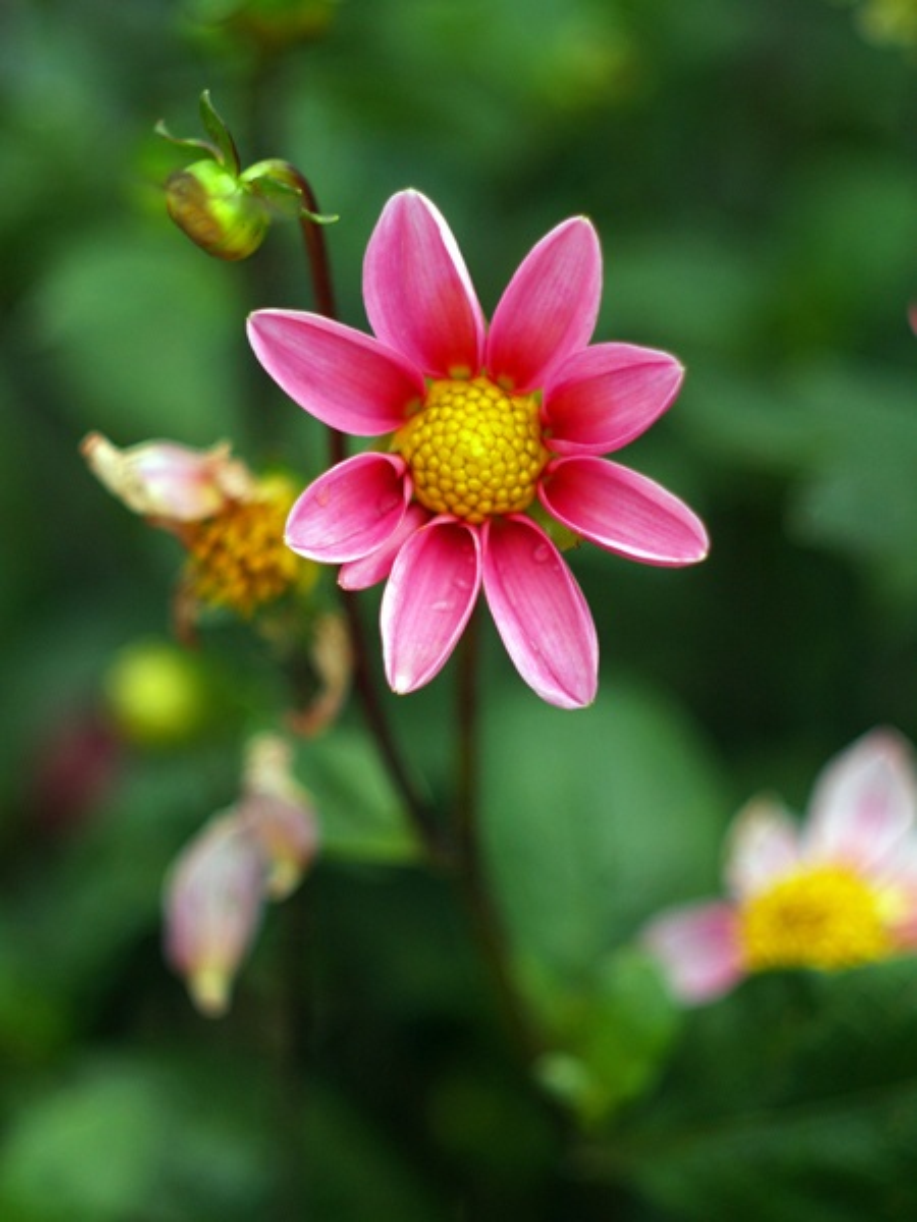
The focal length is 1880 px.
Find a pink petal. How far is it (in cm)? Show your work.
Position in the image: (541, 612)
Endpoints: (500, 518), (579, 707)
Span in the image = √((579 − 500)² + (707 − 518)²) = 205 px
Physical span ≈ 2.8 cm
Depth = focal length × physical span / span in the image = 1880 × 2.8 / 205 = 25.7 cm
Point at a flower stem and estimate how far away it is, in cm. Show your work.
Position in the image: (351, 601)
Endpoints: (290, 168), (437, 858)
Span in the image = √((437 − 290)² + (858 − 168)²) = 705 px
Physical span ≈ 10.7 cm
Depth = focal length × physical span / span in the image = 1880 × 10.7 / 705 = 28.5 cm
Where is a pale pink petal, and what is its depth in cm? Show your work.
Position in the image: (214, 909)
Endpoints: (200, 1009), (227, 811)
Span in the image = √((227 − 200)² + (1009 − 811)²) = 200 px
Physical span ≈ 3.2 cm
Depth = focal length × physical span / span in the image = 1880 × 3.2 / 200 = 30.1 cm
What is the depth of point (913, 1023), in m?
0.292
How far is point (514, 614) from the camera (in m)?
0.255
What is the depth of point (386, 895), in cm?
42.0
